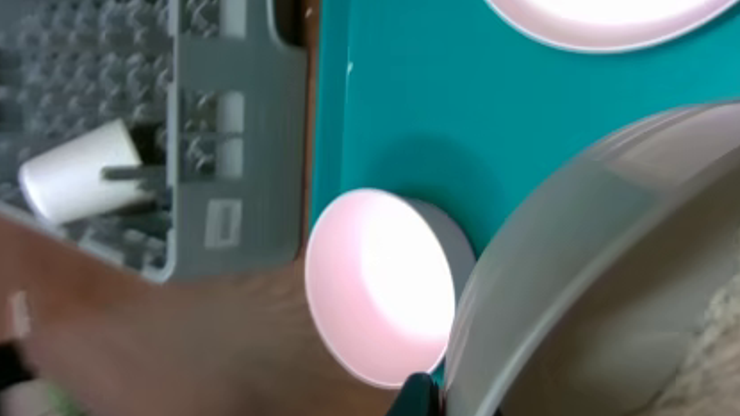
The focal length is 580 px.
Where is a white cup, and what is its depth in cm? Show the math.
Position in the image: (68, 193)
Opposite edges: (27, 202), (140, 157)
Apparent size = sqrt((140 - 27)^2 + (202 - 157)^2) = 122 px
Physical size: about 9.4 cm
Distance from the camera = focal length * physical size / apparent size = 580 * 9.4 / 122 = 44.7 cm
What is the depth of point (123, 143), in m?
0.472
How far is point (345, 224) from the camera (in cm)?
38.2
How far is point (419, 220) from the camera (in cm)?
32.9
